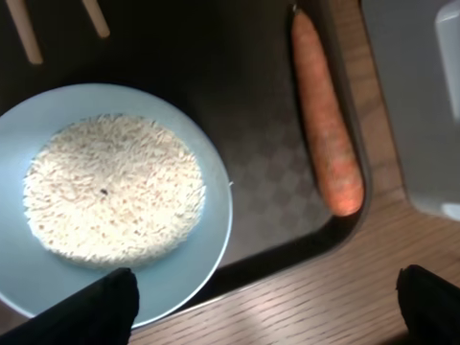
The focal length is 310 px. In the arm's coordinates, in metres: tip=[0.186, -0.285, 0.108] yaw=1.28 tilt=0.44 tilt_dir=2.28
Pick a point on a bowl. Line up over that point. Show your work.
Bowl: at (30, 278)
Going straight down, the gripper lands at: (232, 227)
Error right in the picture ≈ -0.099 m
Error up in the picture ≈ -0.025 m
Picture right, in the arm's axes = (cos(yaw), sin(yaw)) = (cos(1.28), sin(1.28)) = (0.287, 0.958)
Picture up, in the arm's axes = (-sin(yaw), cos(yaw)) = (-0.958, 0.287)
Move = error right · picture right + error up · picture up = -0.099 · (0.287, 0.958) + (-0.025) · (-0.958, 0.287) = (-0.004, -0.102) m
Target = tip + move = (0.186, -0.285) + (-0.004, -0.102) = (0.182, -0.387) m
Distance to move = √((-0.004)² + (-0.102)²) = 0.102 m
Lined up to begin with (within 0.02 m)? 0.102 ≥ 0.02, so no
